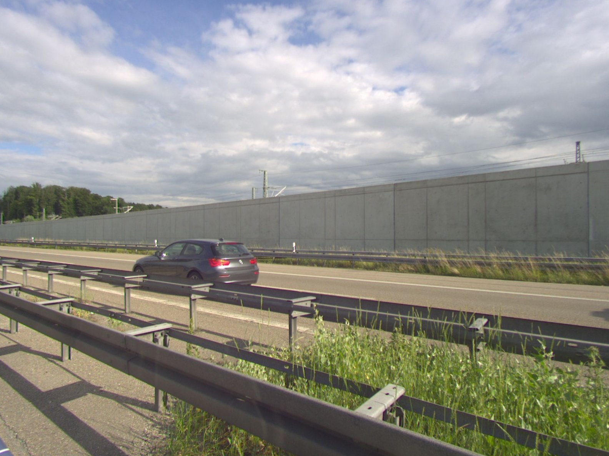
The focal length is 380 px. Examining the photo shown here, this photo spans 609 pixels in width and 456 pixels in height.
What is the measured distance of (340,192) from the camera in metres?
28.4

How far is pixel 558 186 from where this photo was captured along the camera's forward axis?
817 inches

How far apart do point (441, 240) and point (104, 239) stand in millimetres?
42526

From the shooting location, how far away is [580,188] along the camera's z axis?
797 inches

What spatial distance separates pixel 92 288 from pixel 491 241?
66.9ft

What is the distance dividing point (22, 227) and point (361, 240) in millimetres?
63444

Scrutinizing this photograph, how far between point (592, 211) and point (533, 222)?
96.3 inches

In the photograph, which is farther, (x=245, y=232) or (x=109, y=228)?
(x=109, y=228)

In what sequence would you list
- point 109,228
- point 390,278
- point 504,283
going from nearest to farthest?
point 504,283 < point 390,278 < point 109,228

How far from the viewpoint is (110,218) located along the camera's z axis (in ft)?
158

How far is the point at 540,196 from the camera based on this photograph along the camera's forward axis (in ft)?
69.5

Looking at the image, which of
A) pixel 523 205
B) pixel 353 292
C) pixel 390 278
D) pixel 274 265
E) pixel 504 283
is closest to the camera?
pixel 274 265

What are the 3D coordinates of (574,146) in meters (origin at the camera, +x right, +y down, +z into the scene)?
(31.92, -9.47, 48.36)

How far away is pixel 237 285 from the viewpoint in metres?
8.50

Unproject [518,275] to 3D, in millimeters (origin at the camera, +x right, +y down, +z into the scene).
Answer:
(8615, 1866, 16269)

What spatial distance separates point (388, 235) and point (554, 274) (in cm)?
1130

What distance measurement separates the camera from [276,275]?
7.62 m

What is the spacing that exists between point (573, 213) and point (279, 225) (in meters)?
19.3

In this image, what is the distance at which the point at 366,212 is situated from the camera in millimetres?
27121

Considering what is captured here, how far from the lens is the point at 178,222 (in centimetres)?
4016

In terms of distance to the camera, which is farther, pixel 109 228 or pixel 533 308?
pixel 109 228

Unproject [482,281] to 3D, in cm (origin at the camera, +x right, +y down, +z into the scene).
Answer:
(660, 196, 1488)

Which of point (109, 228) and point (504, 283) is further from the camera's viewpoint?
point (109, 228)
